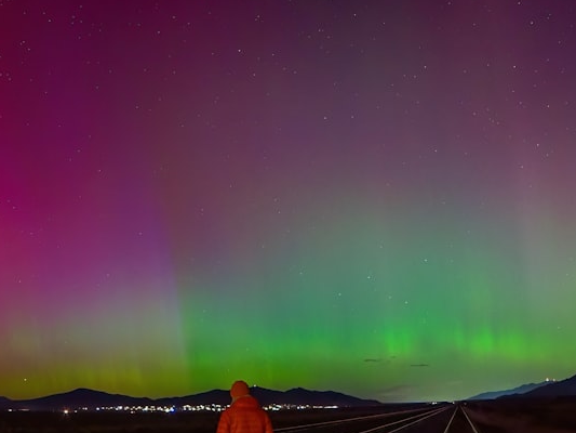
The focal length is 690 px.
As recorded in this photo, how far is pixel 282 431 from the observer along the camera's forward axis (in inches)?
1395

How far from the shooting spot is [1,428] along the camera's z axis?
1198 inches

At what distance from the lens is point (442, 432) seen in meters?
35.1

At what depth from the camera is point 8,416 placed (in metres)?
50.2

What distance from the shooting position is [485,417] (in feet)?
221

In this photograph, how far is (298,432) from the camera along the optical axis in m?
34.5

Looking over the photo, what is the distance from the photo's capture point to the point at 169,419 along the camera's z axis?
52.2m

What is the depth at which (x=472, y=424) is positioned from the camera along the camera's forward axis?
46.5 metres

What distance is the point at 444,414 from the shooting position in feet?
239
